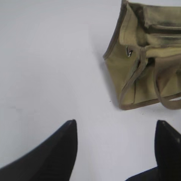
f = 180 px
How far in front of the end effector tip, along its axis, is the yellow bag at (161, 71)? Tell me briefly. I'd say 0.149 m.
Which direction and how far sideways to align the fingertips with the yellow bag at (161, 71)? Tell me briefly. I'd say 0.064 m to the right.
